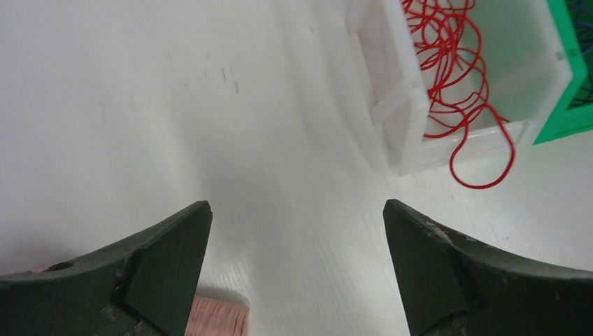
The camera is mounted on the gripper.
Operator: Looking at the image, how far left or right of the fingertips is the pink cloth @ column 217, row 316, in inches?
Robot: Left: 2.4 in.
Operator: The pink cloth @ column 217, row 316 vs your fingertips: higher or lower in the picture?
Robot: Lower.
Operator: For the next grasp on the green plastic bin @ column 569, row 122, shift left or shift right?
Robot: Right.
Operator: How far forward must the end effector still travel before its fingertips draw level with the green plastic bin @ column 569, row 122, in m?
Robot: 0.108 m.
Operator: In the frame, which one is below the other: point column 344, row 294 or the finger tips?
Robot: Point column 344, row 294.
